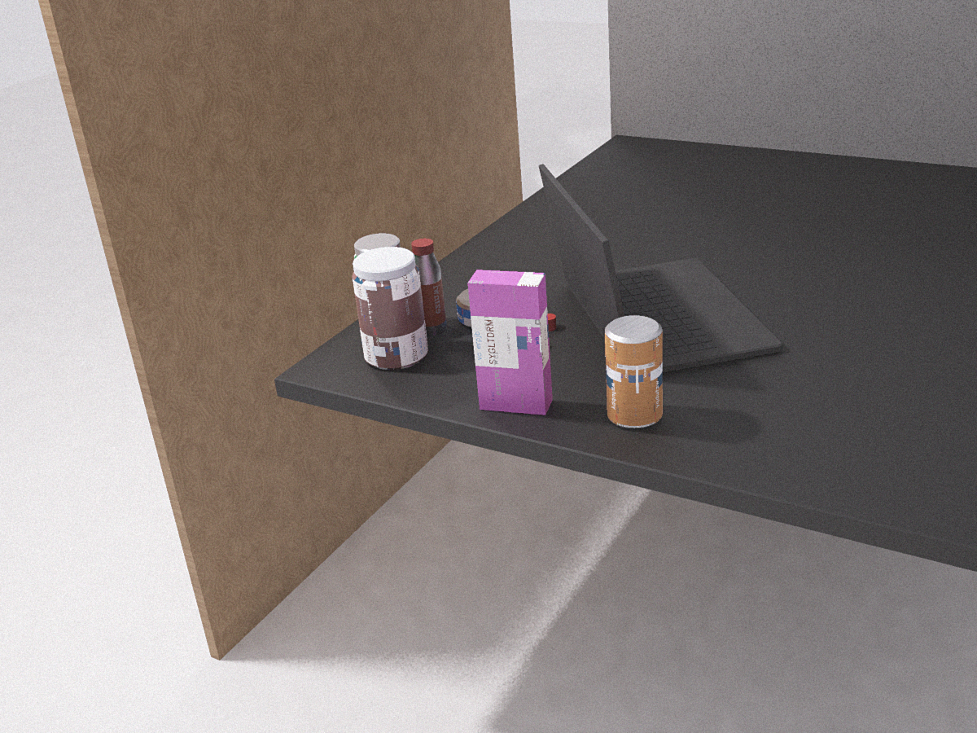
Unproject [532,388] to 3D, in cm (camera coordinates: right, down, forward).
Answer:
(5.3, 2.7, 134.8)

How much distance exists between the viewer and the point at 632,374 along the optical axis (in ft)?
4.19

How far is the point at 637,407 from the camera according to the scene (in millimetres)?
1298

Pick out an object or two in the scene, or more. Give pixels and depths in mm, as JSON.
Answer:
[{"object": "box", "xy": [511, 341], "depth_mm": 1324}, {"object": "laptop", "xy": [654, 293], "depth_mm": 1609}]

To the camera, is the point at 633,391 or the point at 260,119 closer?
the point at 633,391

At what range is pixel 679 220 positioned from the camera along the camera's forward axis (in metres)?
1.88

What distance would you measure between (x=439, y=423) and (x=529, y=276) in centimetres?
22.2

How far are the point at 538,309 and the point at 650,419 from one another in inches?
7.33

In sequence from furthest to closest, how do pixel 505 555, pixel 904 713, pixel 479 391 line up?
pixel 505 555, pixel 904 713, pixel 479 391

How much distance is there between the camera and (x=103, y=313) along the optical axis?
125.78 inches

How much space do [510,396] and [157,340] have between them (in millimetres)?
588

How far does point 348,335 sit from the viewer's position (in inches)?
62.89

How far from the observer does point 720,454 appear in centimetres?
125.7

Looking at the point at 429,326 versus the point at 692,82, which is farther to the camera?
the point at 692,82

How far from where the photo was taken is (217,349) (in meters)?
1.75

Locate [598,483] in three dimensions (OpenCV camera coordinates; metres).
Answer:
(0.225, 0.238, 2.268)

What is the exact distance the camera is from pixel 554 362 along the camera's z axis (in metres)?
1.48

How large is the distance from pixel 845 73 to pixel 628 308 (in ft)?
2.58
